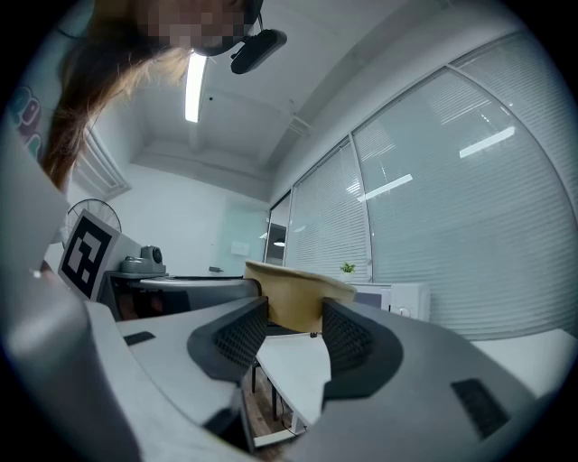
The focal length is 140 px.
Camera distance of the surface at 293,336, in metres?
The camera is 0.485 metres from the surface at 293,336.
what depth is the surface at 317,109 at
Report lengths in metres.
I'd estimate 1.682 metres.
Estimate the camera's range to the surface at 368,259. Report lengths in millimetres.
Depth: 717 millimetres.
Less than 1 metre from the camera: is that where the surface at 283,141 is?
no
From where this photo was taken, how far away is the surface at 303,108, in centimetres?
The camera is 169.3 centimetres from the surface at 303,108.
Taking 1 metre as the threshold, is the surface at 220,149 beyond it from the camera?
yes
